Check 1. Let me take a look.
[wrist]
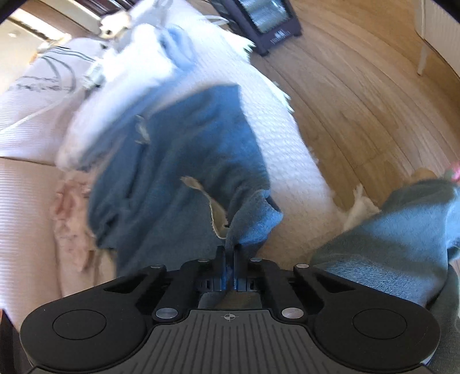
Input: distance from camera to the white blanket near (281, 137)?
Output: 9.3 in
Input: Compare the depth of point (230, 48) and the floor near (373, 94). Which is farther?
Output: the floor near (373, 94)
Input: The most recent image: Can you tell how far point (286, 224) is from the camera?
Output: 8.0 in
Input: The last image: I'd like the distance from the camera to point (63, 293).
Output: 14.4 in
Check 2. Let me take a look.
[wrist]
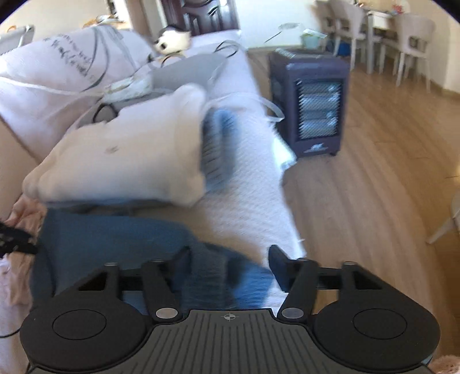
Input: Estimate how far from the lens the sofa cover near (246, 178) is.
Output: 10.6 in
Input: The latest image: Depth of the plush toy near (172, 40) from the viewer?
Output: 42.6 in
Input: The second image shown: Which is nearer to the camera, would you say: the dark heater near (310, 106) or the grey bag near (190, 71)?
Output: the grey bag
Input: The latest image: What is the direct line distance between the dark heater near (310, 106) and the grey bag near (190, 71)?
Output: 17.2 in
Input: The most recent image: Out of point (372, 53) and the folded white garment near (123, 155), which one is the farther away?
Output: point (372, 53)
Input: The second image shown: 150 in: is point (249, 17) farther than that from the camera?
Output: no
